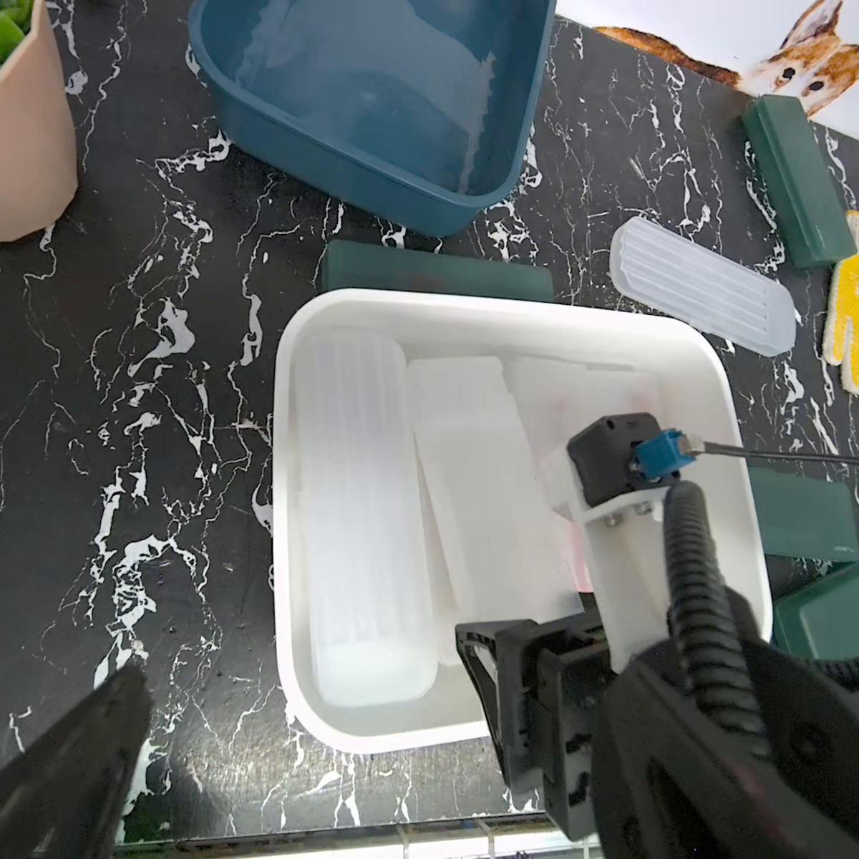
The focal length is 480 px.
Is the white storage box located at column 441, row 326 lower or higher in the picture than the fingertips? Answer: Higher
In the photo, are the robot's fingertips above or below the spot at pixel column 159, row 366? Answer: Below
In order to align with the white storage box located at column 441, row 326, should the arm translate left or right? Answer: Right
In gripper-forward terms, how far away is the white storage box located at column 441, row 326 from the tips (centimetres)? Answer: 26.4 centimeters
